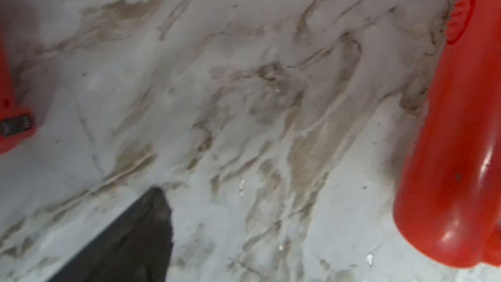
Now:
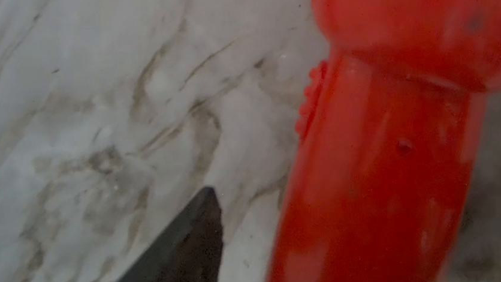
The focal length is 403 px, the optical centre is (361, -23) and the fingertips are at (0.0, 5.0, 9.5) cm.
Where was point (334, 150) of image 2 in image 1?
[480, 36]
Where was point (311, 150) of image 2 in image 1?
[465, 40]
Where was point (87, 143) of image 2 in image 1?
[257, 58]
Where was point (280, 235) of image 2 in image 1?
[438, 93]
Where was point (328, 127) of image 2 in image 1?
[474, 25]
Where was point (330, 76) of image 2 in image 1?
out of view
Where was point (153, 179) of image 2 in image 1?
[307, 84]
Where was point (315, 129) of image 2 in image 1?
[468, 28]
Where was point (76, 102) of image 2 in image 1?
[250, 29]
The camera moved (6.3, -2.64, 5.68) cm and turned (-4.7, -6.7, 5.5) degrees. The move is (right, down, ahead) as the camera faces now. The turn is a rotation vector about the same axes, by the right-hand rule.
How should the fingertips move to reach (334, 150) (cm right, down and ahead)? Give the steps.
Match in image 1: (480, 36)
Lens distortion: small
Corrected for the turn = (480, 36) rotated by (4.7, 6.7, -5.5) degrees = (536, -10)
Disparity in x = 536 - 334 = 202 px
Pixels from centre = 536 - 361 = 175 px
Depth = (focal length * move right - pixels from centre * move ahead) / disparity = (403 * 6.3 - 175 * 5.68) / 202 = (2538.9 - 994) / 202 = 1544.9 / 202 = 7.6 cm
Right of the camera ~ -0.5 cm
Down from the camera ~ 3.1 cm
Offset = (right, down, depth) - fingertips = (-0.5, 3.1, 7.6) - (0.0, 5.0, 9.5) = (-0.5, -1.9, -1.9) cm
Between the fingers? no
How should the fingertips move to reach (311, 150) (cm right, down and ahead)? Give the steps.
Match in image 1: (465, 40)
Lens distortion: small
Corrected for the turn = (465, 40) rotated by (4.7, 6.7, -5.5) degrees = (520, -5)
Disparity in x = 520 - 311 = 209 px
Pixels from centre = 520 - 361 = 159 px
Depth = (focal length * move right - pixels from centre * move ahead) / disparity = (403 * 6.3 - 159 * 5.68) / 209 = (2538.9 - 903.12) / 209 = 1635.78 / 209 = 7.8 cm
Right of the camera ~ -1.0 cm
Down from the camera ~ 3.1 cm
Offset = (right, down, depth) - fingertips = (-1.0, 3.1, 7.8) - (0.0, 5.0, 9.5) = (-1.0, -1.9, -1.7) cm
Between the fingers? no
